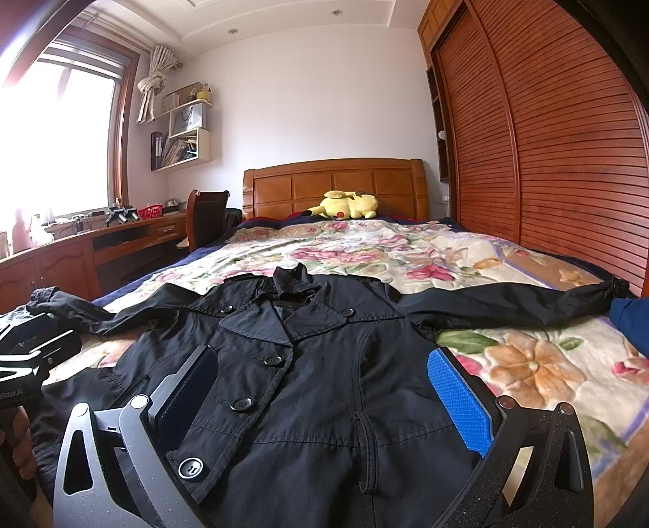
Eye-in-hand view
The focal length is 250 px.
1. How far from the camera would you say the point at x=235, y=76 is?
112.6 centimeters.
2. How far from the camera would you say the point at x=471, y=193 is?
81.3 centimeters.
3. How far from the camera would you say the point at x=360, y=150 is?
121.4 centimeters.
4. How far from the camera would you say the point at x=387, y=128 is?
116.6 centimeters.
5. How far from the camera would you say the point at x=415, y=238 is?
74.4 centimeters.
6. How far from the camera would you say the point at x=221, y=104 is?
117.9 centimeters.
